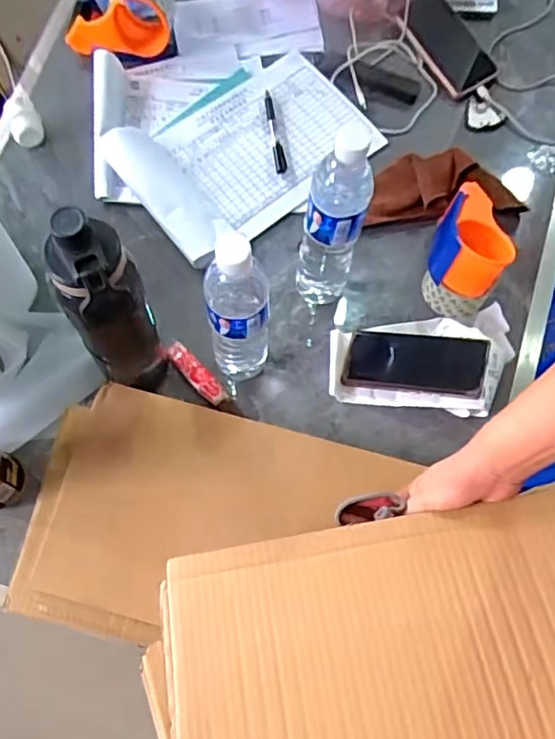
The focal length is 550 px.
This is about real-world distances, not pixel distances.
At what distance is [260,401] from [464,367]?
450mm

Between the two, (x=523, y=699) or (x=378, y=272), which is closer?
(x=523, y=699)

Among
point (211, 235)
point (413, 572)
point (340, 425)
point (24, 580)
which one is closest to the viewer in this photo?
point (413, 572)

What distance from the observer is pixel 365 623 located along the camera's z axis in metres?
0.43

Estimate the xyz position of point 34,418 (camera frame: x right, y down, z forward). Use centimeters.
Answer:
(-29.6, 6.5, 66.1)

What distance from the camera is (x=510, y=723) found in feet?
1.22

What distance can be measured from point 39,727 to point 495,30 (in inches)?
53.53

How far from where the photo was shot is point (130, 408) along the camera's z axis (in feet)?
2.06

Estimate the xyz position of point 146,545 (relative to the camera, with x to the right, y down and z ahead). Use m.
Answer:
(-0.145, 0.198, 0.577)

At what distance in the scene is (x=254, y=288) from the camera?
0.61 metres

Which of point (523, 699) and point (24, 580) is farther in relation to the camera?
point (24, 580)

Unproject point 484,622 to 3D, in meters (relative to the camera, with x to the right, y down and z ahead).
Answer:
(0.171, 0.208, 0.423)

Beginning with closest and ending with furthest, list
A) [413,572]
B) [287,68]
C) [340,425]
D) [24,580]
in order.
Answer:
1. [413,572]
2. [24,580]
3. [340,425]
4. [287,68]

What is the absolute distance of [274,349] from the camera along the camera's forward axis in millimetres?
720

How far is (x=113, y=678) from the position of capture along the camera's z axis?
929mm

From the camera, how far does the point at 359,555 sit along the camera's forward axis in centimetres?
46.8

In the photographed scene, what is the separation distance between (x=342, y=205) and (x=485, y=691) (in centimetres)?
47.1

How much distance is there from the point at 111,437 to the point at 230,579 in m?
0.23

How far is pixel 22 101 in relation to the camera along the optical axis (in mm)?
829

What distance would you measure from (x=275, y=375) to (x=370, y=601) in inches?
13.09

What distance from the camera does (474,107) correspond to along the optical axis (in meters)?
0.89

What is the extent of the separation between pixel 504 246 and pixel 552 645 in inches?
17.98

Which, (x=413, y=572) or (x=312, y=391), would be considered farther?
(x=312, y=391)
